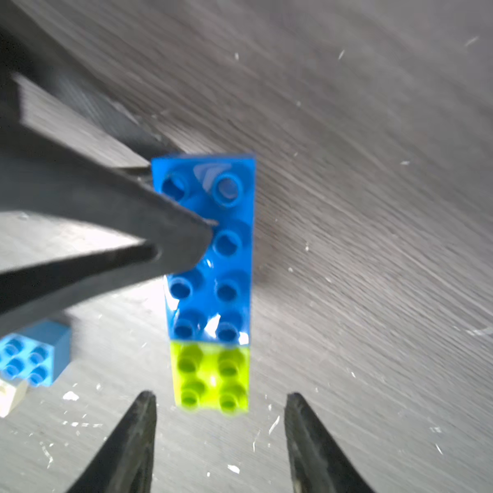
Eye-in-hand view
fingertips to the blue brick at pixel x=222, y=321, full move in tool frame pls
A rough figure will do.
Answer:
It's 1 centimetre left, 2 centimetres up and 1 centimetre forward in the gripper's frame.
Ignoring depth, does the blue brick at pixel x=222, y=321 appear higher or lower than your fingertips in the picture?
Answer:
In the picture, the blue brick at pixel x=222, y=321 appears higher than the fingertips.
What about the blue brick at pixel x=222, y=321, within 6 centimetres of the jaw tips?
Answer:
Yes
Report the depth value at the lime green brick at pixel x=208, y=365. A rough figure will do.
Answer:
Roughly 11 centimetres.
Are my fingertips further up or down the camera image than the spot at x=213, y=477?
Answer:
The fingertips are further up in the camera image.
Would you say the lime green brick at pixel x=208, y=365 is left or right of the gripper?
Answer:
I'd say left.
